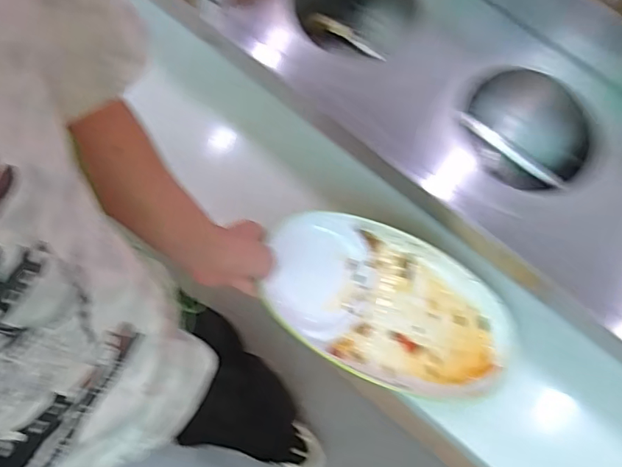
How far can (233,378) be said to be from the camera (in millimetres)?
884

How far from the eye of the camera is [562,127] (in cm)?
84.6

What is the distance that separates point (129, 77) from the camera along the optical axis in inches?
15.62

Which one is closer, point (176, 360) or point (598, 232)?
point (176, 360)

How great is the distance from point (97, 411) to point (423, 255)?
0.441 meters

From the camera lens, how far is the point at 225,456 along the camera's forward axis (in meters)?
1.310

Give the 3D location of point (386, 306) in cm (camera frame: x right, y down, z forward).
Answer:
(9.9, 9.6, 65.4)

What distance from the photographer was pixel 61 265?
28.2 centimetres

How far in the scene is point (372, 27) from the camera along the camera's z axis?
0.781m

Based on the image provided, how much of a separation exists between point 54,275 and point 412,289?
483 mm

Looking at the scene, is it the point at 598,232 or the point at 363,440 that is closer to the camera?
the point at 598,232

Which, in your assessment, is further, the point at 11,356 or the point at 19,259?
the point at 11,356

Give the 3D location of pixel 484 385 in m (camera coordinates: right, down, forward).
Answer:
(0.234, 0.205, 0.670)

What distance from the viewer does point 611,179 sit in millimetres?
671

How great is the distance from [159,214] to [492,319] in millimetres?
480

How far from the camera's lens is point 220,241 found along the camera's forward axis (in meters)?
0.509

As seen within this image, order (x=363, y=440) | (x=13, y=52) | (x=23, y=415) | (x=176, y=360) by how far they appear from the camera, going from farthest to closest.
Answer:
(x=363, y=440) → (x=176, y=360) → (x=23, y=415) → (x=13, y=52)

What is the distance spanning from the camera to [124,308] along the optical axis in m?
0.377

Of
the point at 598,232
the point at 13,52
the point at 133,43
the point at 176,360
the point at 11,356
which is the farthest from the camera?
the point at 598,232

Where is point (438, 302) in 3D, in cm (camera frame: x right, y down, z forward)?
(17.5, 9.5, 68.2)

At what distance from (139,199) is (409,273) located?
1.211 feet

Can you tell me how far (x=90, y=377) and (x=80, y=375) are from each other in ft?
0.049

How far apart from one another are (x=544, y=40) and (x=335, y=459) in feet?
3.557
